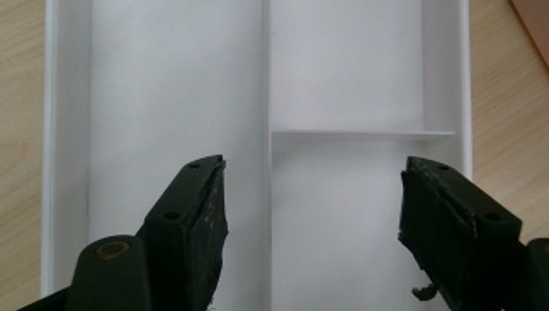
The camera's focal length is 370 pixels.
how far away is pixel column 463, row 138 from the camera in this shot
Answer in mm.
Approx. 163 mm
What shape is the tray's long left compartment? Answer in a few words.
A long rectangle
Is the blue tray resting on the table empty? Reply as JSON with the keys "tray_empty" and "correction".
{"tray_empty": true, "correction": "The tray is white, not blue."}
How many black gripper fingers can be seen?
There are two black gripper fingers in view.
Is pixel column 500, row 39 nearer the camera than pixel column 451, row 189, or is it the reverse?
Pixel column 451, row 189
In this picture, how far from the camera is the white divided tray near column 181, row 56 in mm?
Approx. 161 mm
